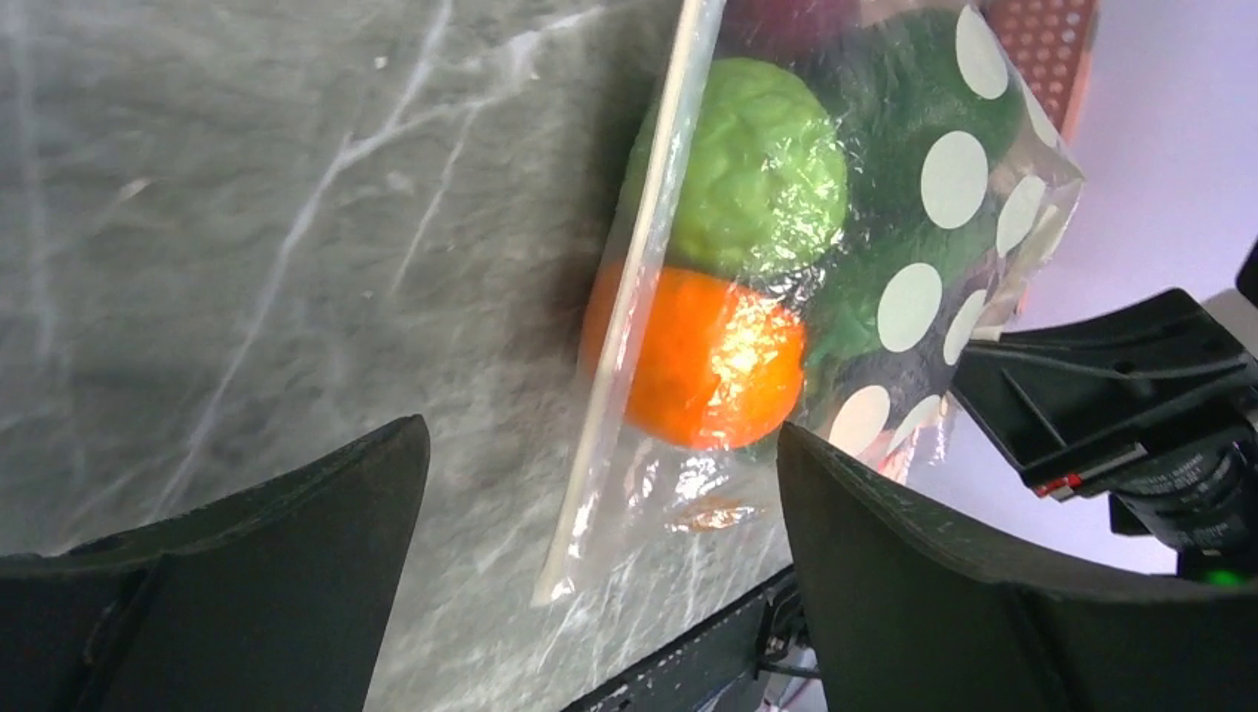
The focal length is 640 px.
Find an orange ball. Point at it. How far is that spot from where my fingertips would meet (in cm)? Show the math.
Where the fingertips would meet: at (601, 435), depth ≈ 14.9 cm
Orange ball: at (718, 377), depth ≈ 18.2 cm
Ahead = object depth - fingertip depth = 18.2 - 14.9 = 3.3 cm
Right of the fingertips ≈ 3.2 cm
Down from the fingertips ≈ -1.2 cm
Straight-line distance = √(ahead² + right² + down²) = √(3.3² + 3.2² + (-1.2)²) = 4.8 cm
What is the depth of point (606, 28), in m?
0.213
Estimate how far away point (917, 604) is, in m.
0.077
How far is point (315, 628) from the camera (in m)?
0.096
